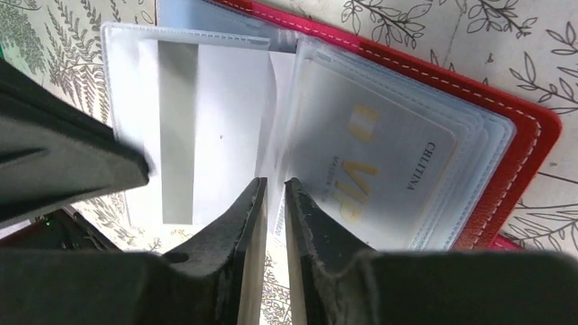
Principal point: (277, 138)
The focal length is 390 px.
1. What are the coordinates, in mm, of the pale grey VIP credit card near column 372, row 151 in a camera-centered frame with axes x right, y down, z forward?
(31, 4, 125)
